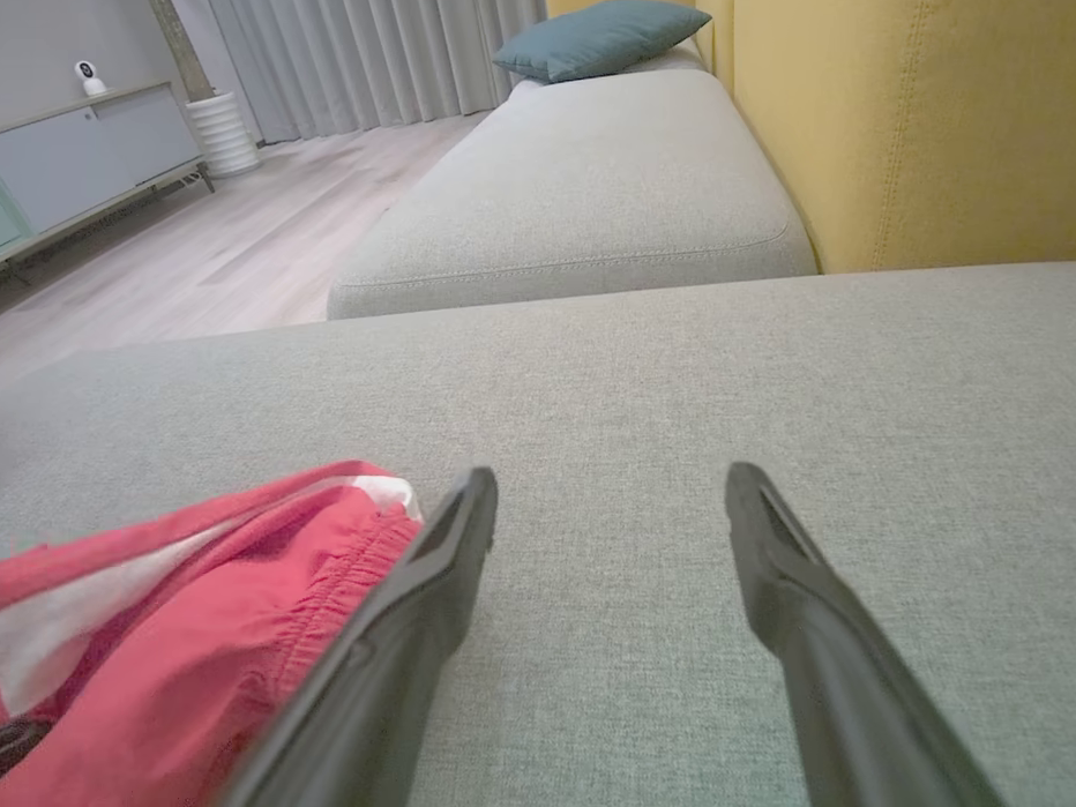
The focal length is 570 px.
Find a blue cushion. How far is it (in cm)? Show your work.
Location: (614, 35)
Endpoints: (508, 69), (695, 8)
Size in pixels = sqrt((695 - 508)^2 + (69 - 8)^2) = 197 px
Physical size ≈ 52.2 cm
Depth = focal length * physical size / size in pixels = 570 * 52.2 / 197 = 151.0 cm
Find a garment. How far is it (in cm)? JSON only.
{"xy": [142, 635], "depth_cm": 17.0}
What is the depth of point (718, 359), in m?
0.323
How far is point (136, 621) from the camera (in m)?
0.202
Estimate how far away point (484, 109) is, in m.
3.377
